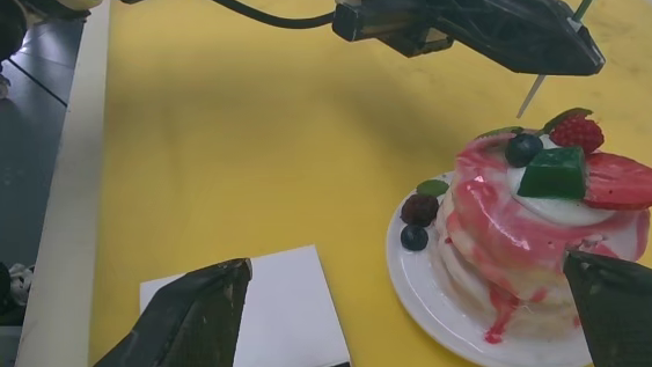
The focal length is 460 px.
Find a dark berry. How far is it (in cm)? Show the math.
Pixel: (526, 145)
Edge pixels: (508, 162), (534, 136)
Span in the image = sqrt((534 - 508)^2 + (162 - 136)^2) = 37 px
True span ≈ 1.4 cm
Depth = focal length * true span / span in the image = 460 * 1.4 / 37 = 17.4 cm
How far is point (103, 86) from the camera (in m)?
0.343
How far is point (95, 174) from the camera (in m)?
0.284
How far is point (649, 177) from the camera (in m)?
0.163
